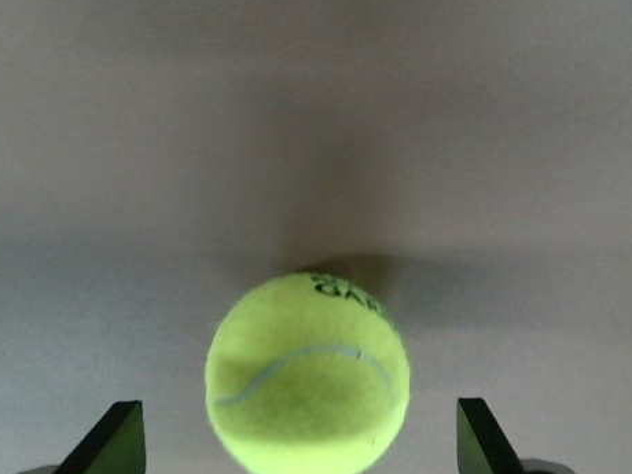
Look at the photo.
From this vantage point, how far off is pixel [623, 127]? Report lengths in metres. Leave out the unit.
Answer:
0.147
Which one is deeper in the image, the ball @ [308, 378] or pixel [536, 267]?
Answer:
pixel [536, 267]
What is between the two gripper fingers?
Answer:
The tennis ball
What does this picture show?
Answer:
A yellow-green tennis ball sits on a plain greyish surface, with two dark gripper fingers at the bottom edge of the view.
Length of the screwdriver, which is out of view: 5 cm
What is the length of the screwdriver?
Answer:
The screwdriver is 5 cm long.
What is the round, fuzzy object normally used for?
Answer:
Playing tennis
